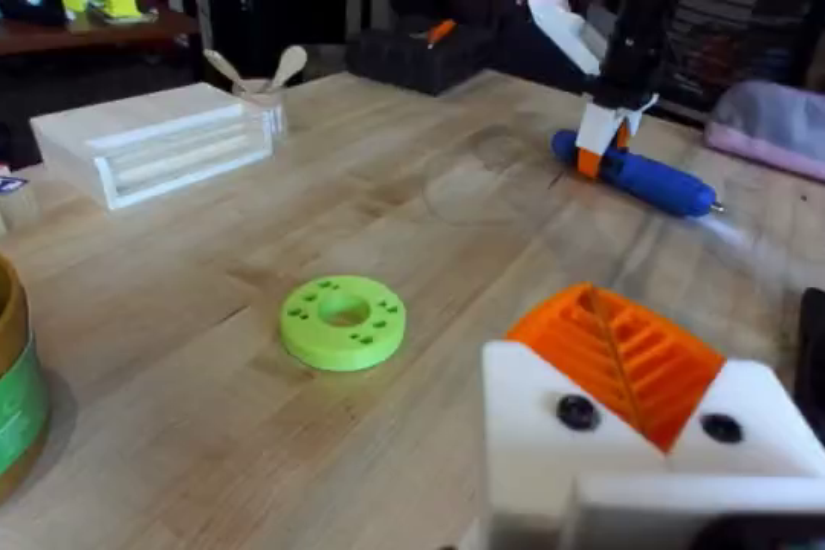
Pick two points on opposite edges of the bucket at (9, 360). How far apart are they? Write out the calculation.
Physical size ≈ 12.1 cm
Edges: (9, 262), (9, 494)
Size in pixels = 494 − 262 = 232 px
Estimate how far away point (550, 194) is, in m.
0.647
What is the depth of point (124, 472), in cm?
31.1
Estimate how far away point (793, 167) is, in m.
0.787
